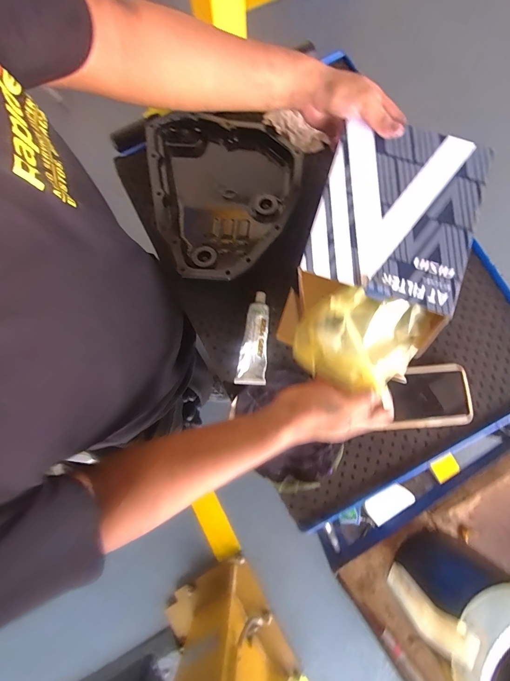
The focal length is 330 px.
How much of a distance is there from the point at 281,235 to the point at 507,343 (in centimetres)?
38.8

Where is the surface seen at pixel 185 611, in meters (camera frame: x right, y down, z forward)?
(-0.269, 1.055, 1.292)

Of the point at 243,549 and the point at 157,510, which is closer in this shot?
the point at 157,510

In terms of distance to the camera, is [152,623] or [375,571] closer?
[375,571]

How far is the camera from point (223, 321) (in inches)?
20.86

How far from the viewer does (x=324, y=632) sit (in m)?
1.124

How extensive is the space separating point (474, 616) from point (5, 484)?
1.637 feet

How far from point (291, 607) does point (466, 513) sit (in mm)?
885

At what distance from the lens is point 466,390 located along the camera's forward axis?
490 mm

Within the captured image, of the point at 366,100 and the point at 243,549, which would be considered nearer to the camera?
the point at 366,100

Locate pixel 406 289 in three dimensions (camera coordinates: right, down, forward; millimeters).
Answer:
(189, -63, 413)

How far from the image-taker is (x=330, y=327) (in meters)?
0.397

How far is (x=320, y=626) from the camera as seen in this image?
1132mm

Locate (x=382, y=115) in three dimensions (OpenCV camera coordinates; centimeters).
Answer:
(15.9, -28.0, 41.3)

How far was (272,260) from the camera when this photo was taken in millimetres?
533

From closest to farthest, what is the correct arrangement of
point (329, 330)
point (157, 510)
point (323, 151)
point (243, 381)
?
point (157, 510) → point (329, 330) → point (243, 381) → point (323, 151)

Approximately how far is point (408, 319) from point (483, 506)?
0.467m

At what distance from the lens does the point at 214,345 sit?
1.701 feet

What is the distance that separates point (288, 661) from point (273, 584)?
14.18 inches

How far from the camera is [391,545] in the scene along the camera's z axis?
1.987ft

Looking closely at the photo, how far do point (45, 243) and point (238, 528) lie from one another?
1.423m

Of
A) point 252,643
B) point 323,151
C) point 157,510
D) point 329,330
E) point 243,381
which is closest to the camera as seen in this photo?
point 157,510

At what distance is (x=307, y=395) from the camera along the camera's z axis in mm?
383
